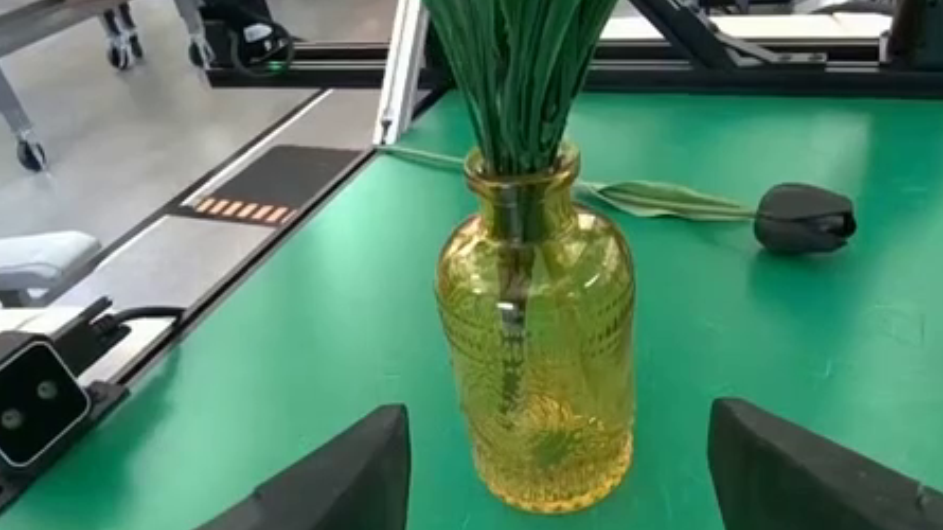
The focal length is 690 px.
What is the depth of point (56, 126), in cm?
317.0
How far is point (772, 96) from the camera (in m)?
0.486
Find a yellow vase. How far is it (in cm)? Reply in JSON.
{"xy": [535, 261], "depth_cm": 19.2}
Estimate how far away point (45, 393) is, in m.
0.299
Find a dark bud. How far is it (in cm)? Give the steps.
Pixel: (804, 221)
Endpoints: (805, 185), (805, 253)
Span in the image = 253 - 185 = 68 px
Actual span ~ 3.4 cm
Distance = focal length * actual span / span in the image = 690 * 3.4 / 68 = 34.5 cm
